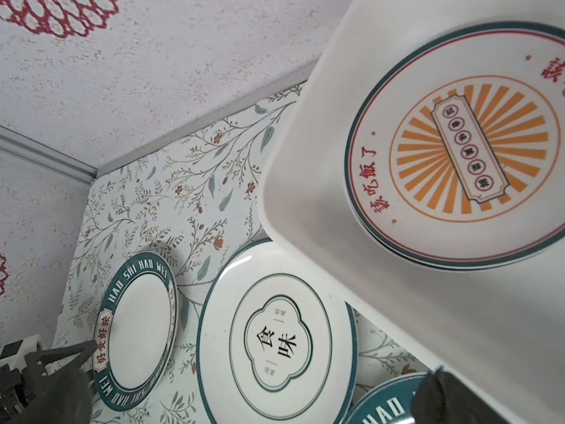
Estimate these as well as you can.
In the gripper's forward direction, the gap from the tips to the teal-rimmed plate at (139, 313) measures 0.30 m.
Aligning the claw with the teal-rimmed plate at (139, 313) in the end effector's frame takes 0.17 m to the left and 0.26 m down.
